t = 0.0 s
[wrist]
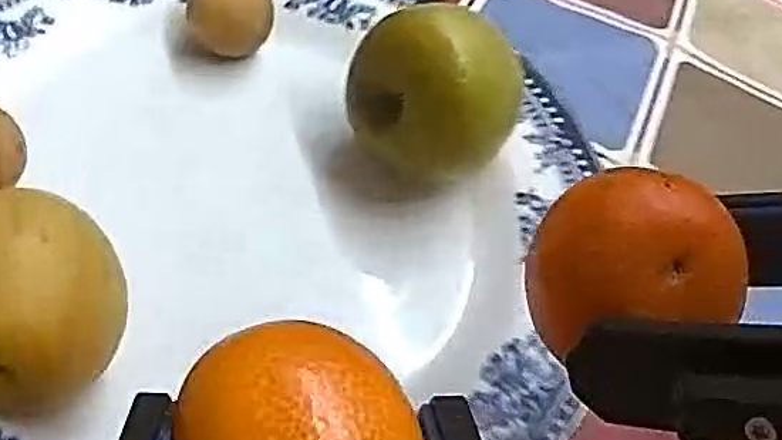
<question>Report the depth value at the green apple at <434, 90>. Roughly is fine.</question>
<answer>222mm</answer>
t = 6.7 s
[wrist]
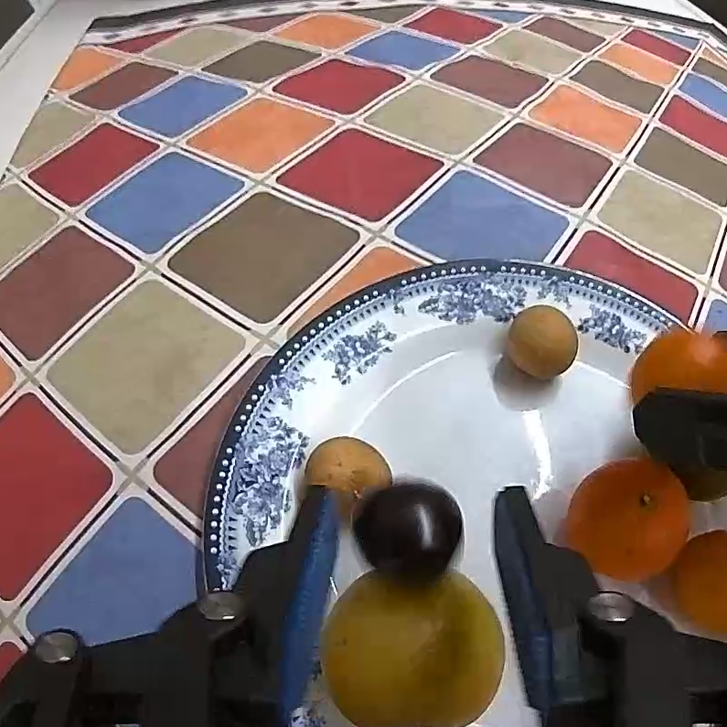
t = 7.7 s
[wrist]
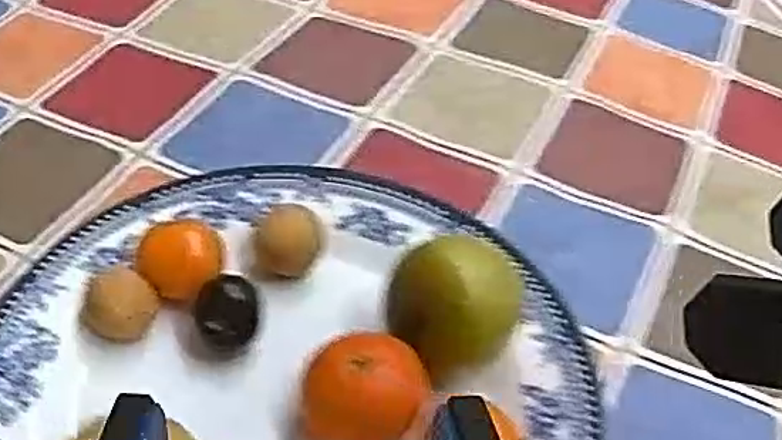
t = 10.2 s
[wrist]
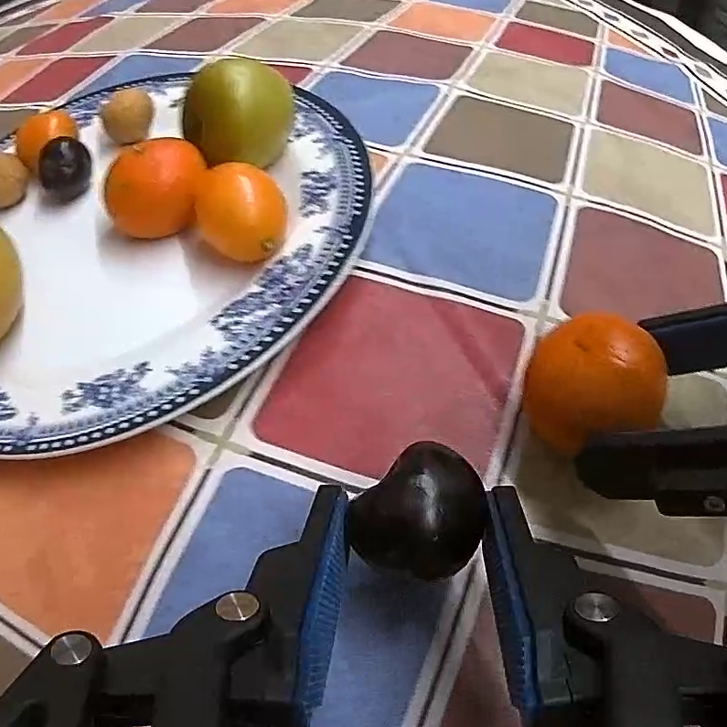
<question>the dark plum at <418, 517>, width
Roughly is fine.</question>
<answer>29mm</answer>
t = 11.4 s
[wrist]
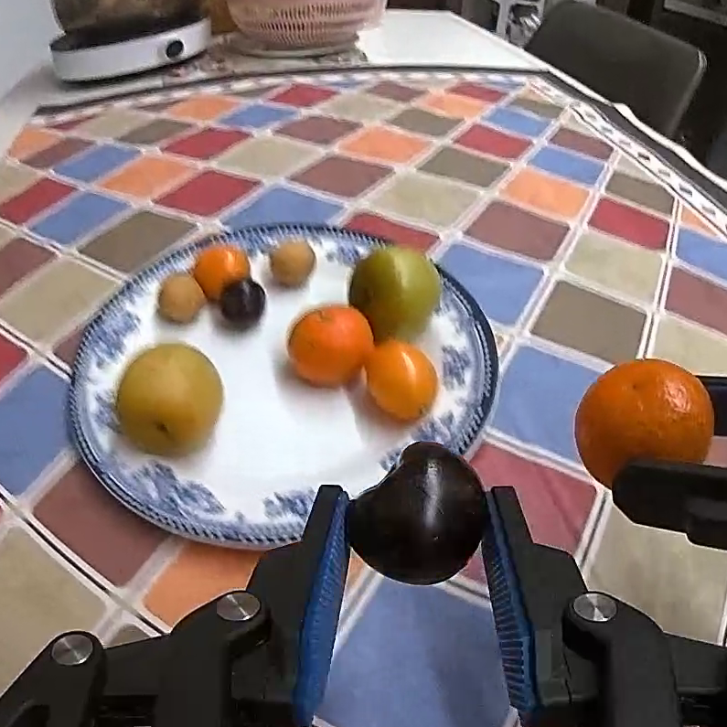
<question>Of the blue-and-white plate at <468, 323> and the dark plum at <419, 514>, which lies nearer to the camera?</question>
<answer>the dark plum</answer>
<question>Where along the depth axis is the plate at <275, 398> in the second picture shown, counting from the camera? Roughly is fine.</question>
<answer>194mm</answer>
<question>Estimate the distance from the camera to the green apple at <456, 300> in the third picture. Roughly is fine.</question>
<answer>281mm</answer>
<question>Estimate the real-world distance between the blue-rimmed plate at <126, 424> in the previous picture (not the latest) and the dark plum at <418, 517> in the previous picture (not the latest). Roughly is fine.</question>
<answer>85mm</answer>
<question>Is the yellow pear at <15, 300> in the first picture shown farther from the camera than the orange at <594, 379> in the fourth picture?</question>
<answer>yes</answer>
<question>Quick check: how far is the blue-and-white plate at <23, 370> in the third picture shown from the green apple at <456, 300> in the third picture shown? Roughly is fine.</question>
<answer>152mm</answer>
